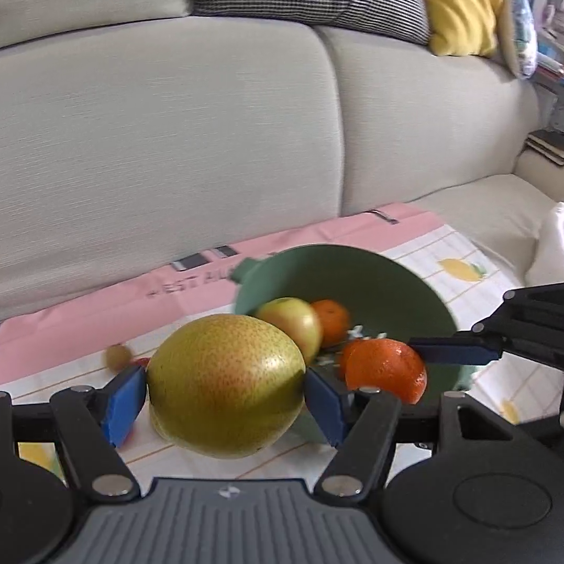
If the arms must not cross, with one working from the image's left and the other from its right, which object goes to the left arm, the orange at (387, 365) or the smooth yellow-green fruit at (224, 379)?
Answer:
the smooth yellow-green fruit
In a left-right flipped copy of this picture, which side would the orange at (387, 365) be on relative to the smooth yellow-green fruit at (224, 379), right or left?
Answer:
left
